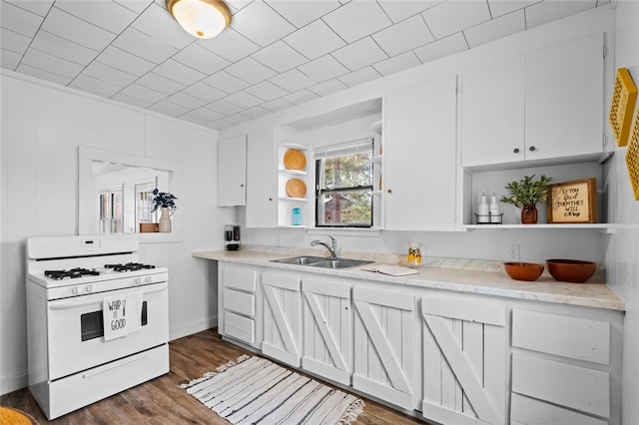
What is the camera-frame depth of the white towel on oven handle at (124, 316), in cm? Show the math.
Edge pixels: (122, 294), (122, 337)
Real size across the line of sight ≈ 32.6 cm
Size in the image = 337 − 294 = 43 px
Focal length ≈ 310 px
Depth = focal length × real size ÷ size in the image = 310 × 32.6 ÷ 43 = 235.0 cm
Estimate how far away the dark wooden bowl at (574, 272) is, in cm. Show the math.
Edge pixels: (546, 267), (596, 270)
Real size across the line of sight ≈ 29.0 cm
Size in the image = √((596 − 546)² + (270 − 267)²) = 50 px
Depth = focal length × real size ÷ size in the image = 310 × 29.0 ÷ 50 = 179.8 cm
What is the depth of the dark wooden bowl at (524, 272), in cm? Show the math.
Edge pixels: (503, 266), (544, 268)
Real size across the line of sight ≈ 24.8 cm
Size in the image = √((544 − 503)² + (268 − 266)²) = 41 px
Depth = focal length × real size ÷ size in the image = 310 × 24.8 ÷ 41 = 187.5 cm
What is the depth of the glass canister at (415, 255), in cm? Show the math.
Edge pixels: (414, 242), (414, 266)
Real size across the line of sight ≈ 19.5 cm
Size in the image = 266 − 242 = 24 px
Depth = focal length × real size ÷ size in the image = 310 × 19.5 ÷ 24 = 251.9 cm
